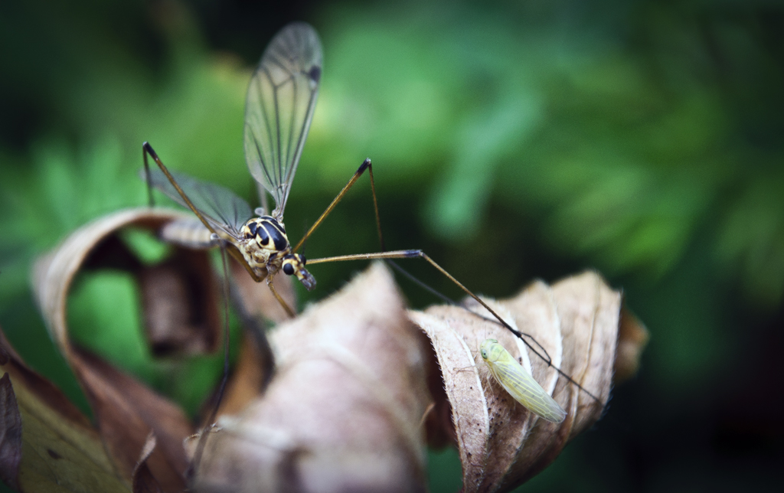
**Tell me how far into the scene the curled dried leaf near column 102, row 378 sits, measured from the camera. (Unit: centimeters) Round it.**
6 centimeters

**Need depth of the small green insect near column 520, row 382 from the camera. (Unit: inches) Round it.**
2 inches

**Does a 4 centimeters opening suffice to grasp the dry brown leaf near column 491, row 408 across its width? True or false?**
true

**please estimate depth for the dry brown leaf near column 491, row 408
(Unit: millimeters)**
47 millimeters

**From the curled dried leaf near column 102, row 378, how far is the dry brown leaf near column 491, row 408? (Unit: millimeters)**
30 millimeters

